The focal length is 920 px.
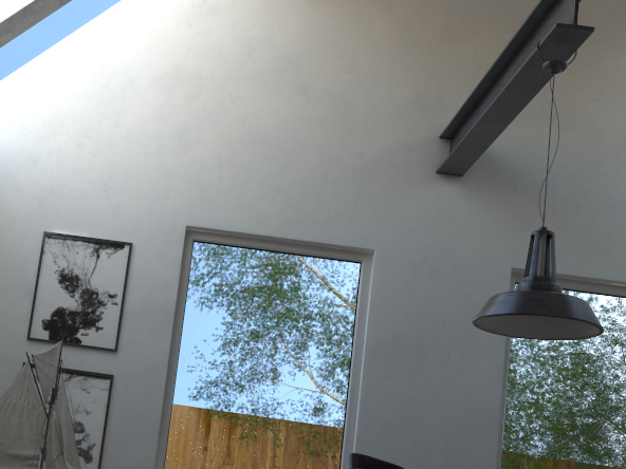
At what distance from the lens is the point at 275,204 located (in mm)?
4943

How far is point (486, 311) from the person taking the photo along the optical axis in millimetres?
3402

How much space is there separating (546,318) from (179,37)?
8.40ft

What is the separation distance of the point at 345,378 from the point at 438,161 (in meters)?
1.25

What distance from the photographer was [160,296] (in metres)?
4.73

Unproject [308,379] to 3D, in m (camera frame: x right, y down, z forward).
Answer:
(-0.03, 0.75, 4.81)

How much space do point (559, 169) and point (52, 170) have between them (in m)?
2.65

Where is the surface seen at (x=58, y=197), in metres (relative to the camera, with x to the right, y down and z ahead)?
(-1.33, -0.21, 4.79)

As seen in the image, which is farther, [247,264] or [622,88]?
[622,88]

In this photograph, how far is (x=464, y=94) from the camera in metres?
5.24

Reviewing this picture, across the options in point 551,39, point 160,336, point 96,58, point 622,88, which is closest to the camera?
point 551,39

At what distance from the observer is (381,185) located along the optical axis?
16.5 feet

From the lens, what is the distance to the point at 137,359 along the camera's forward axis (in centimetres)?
462

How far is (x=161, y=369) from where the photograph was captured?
4.63 metres

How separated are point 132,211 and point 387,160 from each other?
1.37 meters

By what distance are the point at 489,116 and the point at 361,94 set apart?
966mm

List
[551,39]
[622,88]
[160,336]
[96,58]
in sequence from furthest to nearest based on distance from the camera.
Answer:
1. [622,88]
2. [96,58]
3. [160,336]
4. [551,39]

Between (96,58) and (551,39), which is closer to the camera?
(551,39)

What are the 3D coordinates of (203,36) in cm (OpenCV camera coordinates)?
(-59, -107, 514)

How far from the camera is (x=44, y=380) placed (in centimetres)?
409

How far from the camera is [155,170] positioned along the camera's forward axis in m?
4.90

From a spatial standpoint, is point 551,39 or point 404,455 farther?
point 404,455

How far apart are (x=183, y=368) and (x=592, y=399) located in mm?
2071
